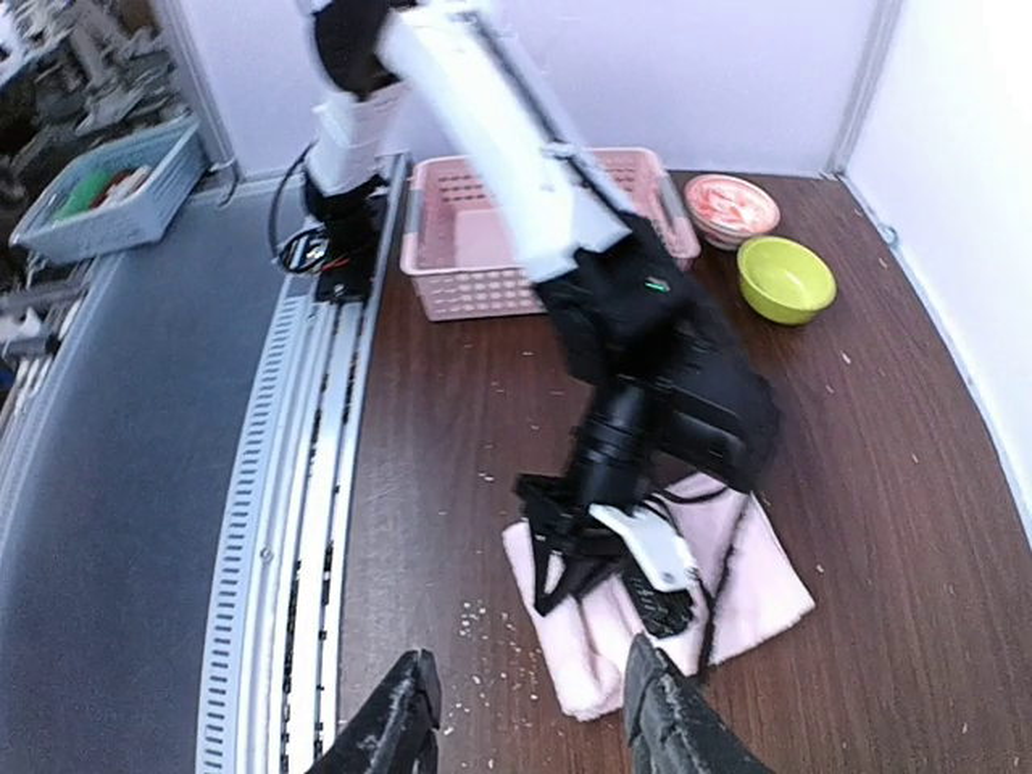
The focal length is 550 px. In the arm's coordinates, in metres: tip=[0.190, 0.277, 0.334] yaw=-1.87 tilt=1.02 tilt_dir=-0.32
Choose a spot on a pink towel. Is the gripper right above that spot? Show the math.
Pink towel: at (586, 637)
Where the gripper would land: (517, 708)
Error right in the image ≈ 0.052 m
Error up in the image ≈ 0.054 m
Image right, in the arm's axes = (cos(yaw), sin(yaw)) = (cos(-1.87), sin(-1.87)) = (-0.295, -0.956)
Image up, in the arm's axes = (-sin(yaw), cos(yaw)) = (0.956, -0.295)
Move = error right × image right + error up × image up = 0.052 × (-0.295, -0.956) + 0.054 × (0.956, -0.295) = (0.036, -0.066) m
Goal = tip + move = (0.190, 0.277) + (0.036, -0.066) = (0.226, 0.211) m
Length of the move = √(0.036² + (-0.066)²) = 0.075 m
Lined up (within 0.02 m)? 0.075 ≥ 0.02, so no
